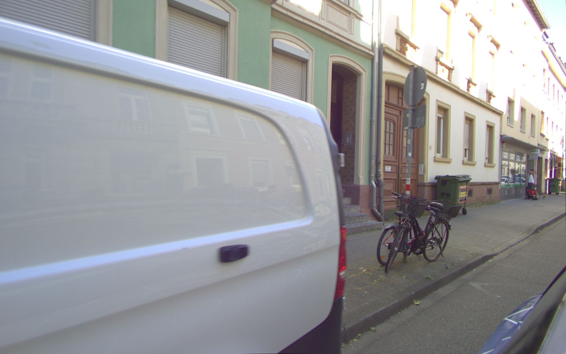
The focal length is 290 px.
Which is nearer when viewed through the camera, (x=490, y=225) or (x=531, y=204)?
(x=490, y=225)

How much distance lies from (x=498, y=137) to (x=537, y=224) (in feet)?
26.4

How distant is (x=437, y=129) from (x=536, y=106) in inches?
575

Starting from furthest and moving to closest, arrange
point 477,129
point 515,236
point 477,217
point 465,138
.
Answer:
point 477,129 > point 465,138 > point 477,217 > point 515,236

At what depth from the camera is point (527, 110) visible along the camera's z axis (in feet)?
62.3

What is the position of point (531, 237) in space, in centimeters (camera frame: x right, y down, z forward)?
(630, 153, 732)

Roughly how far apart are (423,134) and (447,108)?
92.7 inches

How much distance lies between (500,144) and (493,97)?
2.56 metres

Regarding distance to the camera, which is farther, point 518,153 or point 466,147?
point 518,153

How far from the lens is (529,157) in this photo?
21.6 m

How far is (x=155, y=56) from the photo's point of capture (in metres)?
1.02

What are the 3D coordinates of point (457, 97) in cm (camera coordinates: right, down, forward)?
(703, -290, 1156)

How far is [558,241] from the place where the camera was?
6.86 metres

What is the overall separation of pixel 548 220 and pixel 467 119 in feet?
16.6

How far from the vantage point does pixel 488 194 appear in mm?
13818

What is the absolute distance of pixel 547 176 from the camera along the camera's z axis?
77.2 ft

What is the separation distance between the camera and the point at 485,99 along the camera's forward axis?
1333 centimetres

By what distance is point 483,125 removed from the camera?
13.5 metres

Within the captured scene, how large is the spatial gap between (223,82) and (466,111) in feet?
44.8

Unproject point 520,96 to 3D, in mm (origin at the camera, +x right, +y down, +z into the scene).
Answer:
(14350, -4440, 17389)

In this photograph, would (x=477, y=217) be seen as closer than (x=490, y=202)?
Yes

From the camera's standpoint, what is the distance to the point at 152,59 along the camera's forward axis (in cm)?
102

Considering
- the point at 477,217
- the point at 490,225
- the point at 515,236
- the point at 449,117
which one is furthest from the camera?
the point at 449,117
